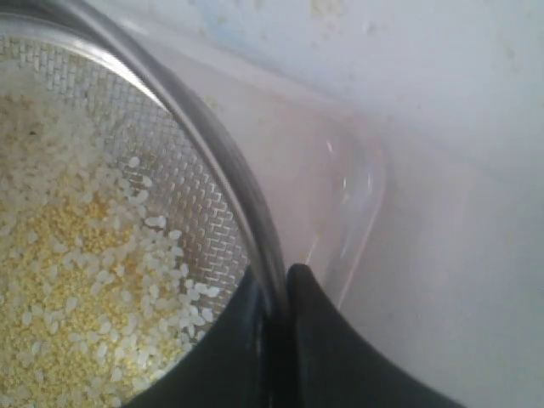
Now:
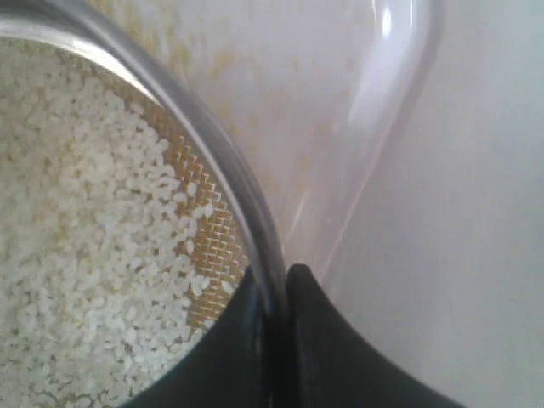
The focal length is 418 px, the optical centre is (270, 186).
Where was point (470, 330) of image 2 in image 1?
out of view
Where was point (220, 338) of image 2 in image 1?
on the gripper
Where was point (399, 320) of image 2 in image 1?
out of view
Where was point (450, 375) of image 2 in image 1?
out of view
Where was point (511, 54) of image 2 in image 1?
[458, 182]
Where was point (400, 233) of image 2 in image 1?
hidden
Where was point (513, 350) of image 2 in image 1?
out of view
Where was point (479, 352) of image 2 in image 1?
out of view
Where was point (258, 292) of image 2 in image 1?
on the gripper
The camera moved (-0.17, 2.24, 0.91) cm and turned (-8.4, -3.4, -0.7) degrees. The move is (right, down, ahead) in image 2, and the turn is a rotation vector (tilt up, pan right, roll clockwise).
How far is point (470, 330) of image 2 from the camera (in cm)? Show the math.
In image 1: out of view, so can't triangulate
Depth ≈ 16.5 cm
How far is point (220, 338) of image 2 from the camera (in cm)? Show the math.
In image 1: it moves with the camera, so can't triangulate
Depth ≈ 8.1 cm
